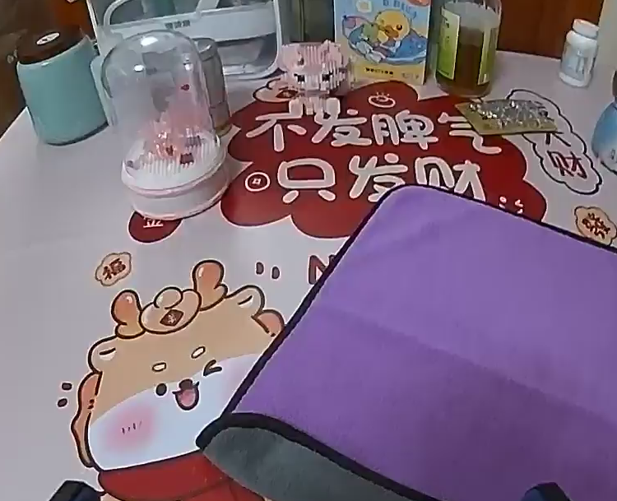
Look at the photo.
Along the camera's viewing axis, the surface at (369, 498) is 0.283 m out.
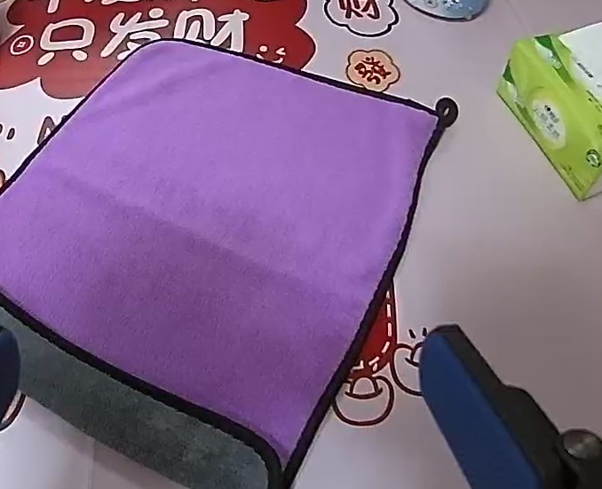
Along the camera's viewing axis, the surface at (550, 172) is 0.430 m out.
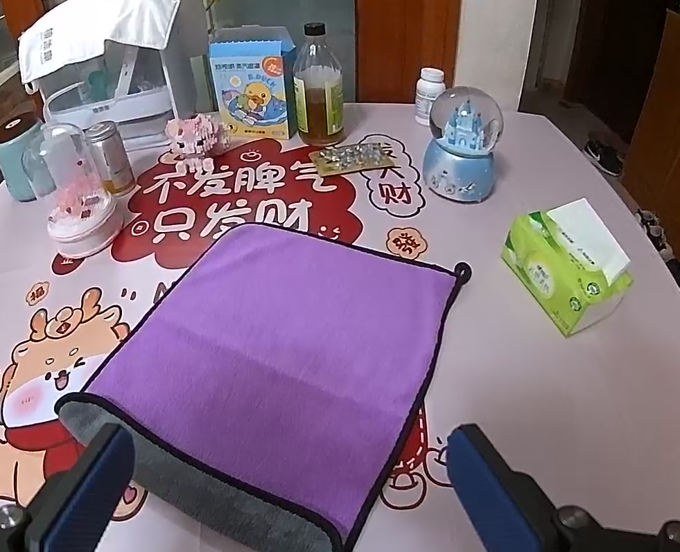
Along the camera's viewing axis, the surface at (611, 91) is 2.467 m out.
